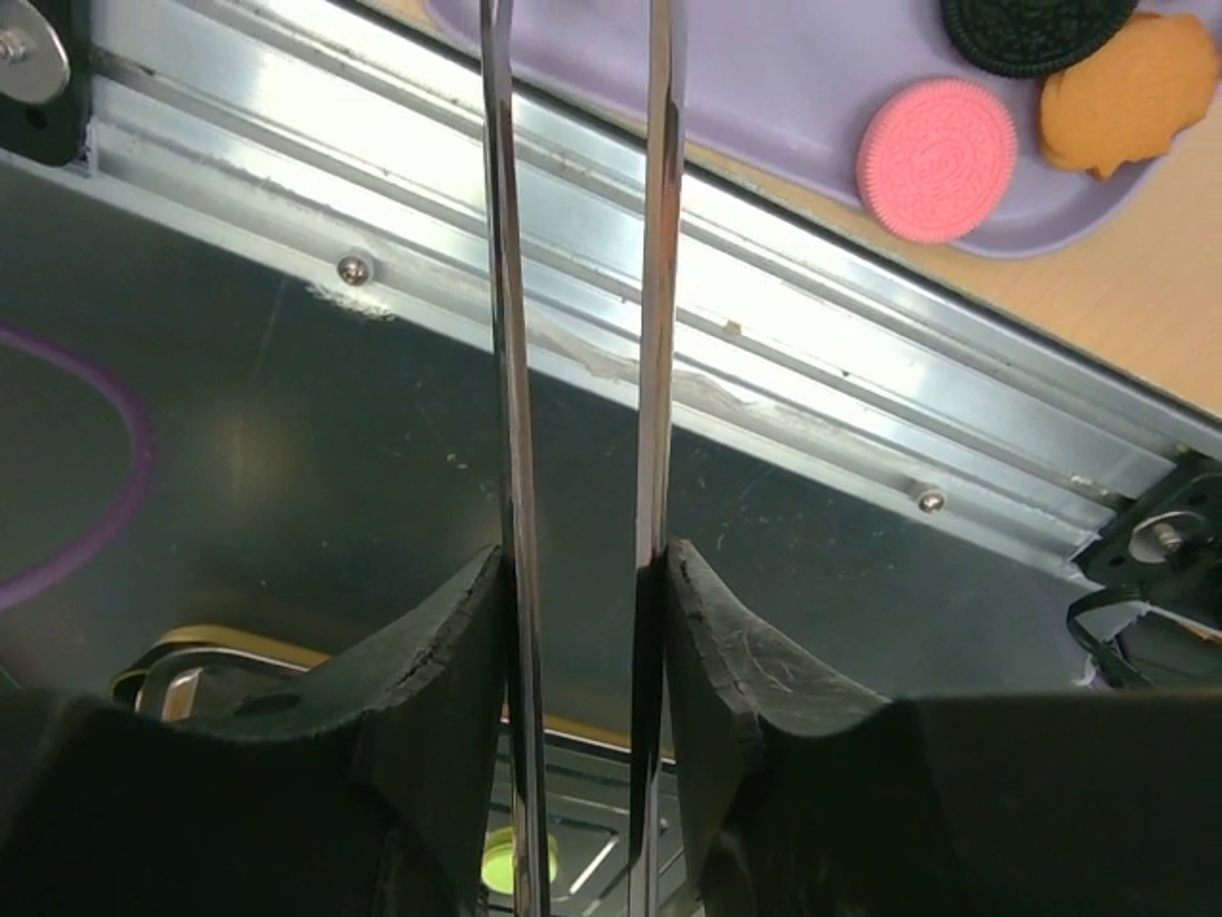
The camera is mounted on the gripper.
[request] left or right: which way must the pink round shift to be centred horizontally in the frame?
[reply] left
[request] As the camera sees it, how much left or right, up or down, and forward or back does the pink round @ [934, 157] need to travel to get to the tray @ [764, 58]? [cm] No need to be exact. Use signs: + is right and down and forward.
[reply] (-5, -3, 0)
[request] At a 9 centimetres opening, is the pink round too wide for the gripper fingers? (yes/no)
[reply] No.
